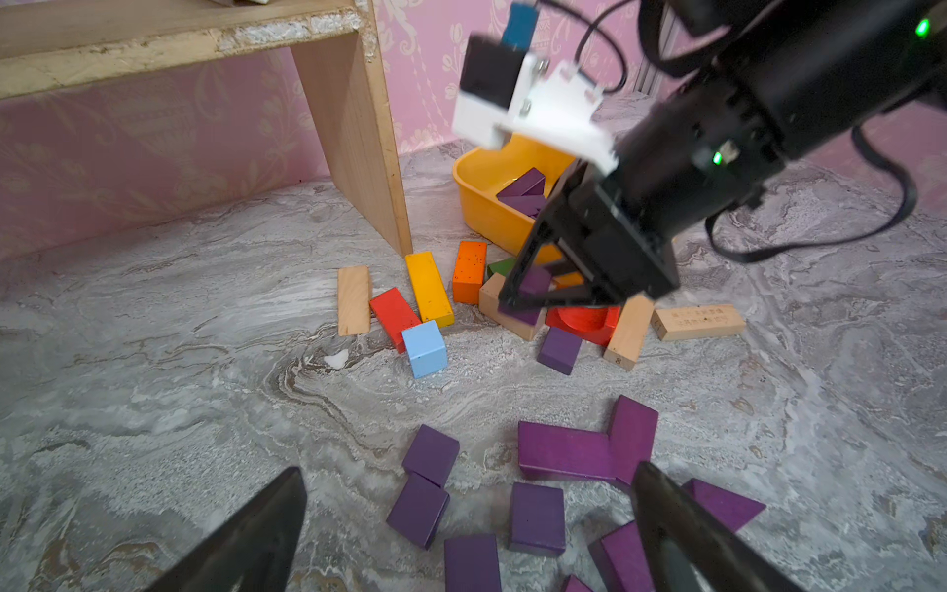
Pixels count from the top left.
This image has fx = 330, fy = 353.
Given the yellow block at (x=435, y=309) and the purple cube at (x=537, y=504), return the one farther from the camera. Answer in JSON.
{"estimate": "yellow block"}
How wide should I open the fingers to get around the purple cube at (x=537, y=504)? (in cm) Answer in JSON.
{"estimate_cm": 3.1}
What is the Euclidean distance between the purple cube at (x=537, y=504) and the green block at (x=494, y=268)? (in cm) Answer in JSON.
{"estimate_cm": 20.8}
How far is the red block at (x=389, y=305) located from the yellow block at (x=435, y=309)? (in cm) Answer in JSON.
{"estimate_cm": 4.5}
